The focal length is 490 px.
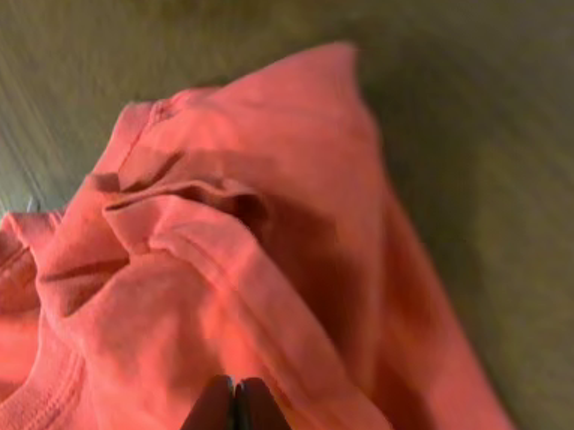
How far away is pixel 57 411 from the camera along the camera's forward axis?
163 mm

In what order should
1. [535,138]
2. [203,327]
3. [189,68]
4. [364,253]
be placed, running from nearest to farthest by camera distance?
[203,327] < [364,253] < [535,138] < [189,68]

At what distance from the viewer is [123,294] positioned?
0.423ft

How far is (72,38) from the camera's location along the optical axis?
0.796ft

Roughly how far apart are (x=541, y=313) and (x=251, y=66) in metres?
0.151

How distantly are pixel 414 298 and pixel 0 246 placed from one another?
0.516 ft

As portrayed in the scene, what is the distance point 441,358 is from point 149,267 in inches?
3.98

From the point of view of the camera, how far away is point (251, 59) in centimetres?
22.2

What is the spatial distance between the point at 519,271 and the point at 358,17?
0.413 feet

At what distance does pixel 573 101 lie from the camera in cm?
19.5

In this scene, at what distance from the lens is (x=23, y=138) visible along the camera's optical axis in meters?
0.226

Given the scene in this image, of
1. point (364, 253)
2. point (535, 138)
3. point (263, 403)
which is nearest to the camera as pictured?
point (263, 403)

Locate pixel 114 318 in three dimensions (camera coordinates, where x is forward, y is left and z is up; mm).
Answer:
(126, 47, -28)

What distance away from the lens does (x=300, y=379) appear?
123mm

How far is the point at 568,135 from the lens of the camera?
191 millimetres

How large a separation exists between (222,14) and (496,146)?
13.7cm

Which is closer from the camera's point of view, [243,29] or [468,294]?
[468,294]

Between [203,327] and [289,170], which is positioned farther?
[289,170]

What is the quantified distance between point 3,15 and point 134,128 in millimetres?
127

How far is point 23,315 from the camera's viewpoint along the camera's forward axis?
177 millimetres

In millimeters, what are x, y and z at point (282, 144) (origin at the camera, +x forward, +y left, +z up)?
(163, 2, 23)

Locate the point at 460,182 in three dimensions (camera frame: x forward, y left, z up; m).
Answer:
(0.190, -0.064, 0.012)

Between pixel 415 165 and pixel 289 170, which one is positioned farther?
pixel 415 165
